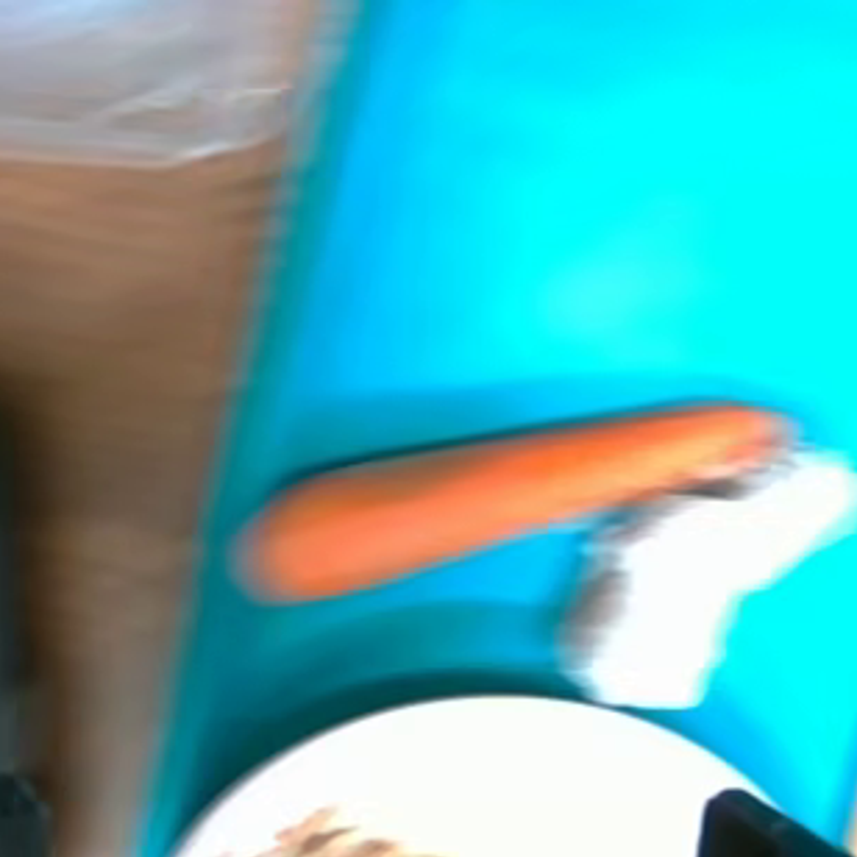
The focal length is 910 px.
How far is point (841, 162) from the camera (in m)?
0.212
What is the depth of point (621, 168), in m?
0.212
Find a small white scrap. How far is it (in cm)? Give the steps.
Position in the image: (694, 552)
Endpoints: (588, 688), (805, 452)
Size in the image = sqrt((805 - 588)^2 + (688 - 452)^2) = 321 px
True size: about 8.1 cm
Depth = focal length * true size / size in the image = 910 * 8.1 / 321 = 23.0 cm
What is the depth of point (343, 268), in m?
0.217
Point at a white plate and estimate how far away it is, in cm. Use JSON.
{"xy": [541, 788], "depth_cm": 23.6}
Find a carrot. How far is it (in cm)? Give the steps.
Position in the image: (385, 516)
Endpoints: (238, 559), (773, 413)
Size in the image = sqrt((773 - 238)^2 + (559 - 413)^2) = 555 px
True size: about 13.3 cm
Depth = focal length * true size / size in the image = 910 * 13.3 / 555 = 21.8 cm
